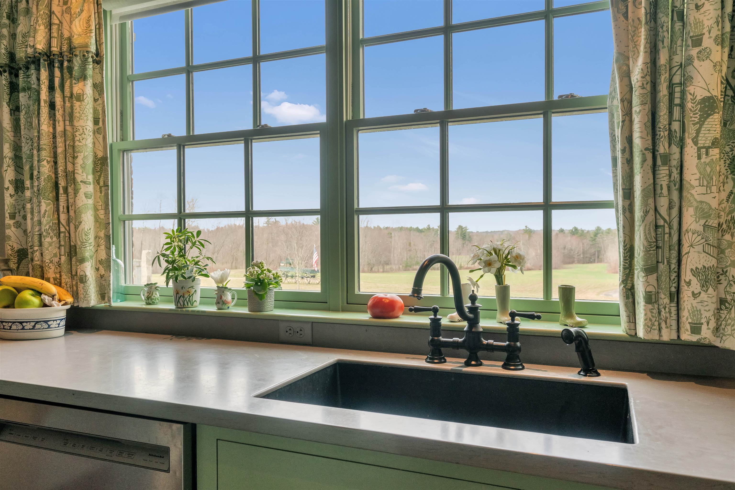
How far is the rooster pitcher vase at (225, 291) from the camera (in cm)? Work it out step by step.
Endpoints: (220, 269), (227, 309)
Real size ≈ 13.3 cm
Size in the image = √((227 - 220)² + (309 - 269)²) = 41 px
Focal length ≈ 570 px
Depth = focal length × real size / size in the image = 570 × 13.3 / 41 = 184.9 cm
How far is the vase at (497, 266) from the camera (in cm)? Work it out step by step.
Endpoints: (503, 239), (503, 323)
Real size ≈ 23.7 cm
Size in the image = 323 - 239 = 84 px
Depth = focal length × real size / size in the image = 570 × 23.7 / 84 = 160.8 cm
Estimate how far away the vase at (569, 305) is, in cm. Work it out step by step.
Endpoints: (572, 285), (573, 327)
Real size ≈ 11.2 cm
Size in the image = √((573 - 572)² + (327 - 285)²) = 42 px
Depth = focal length × real size / size in the image = 570 × 11.2 / 42 = 152.0 cm
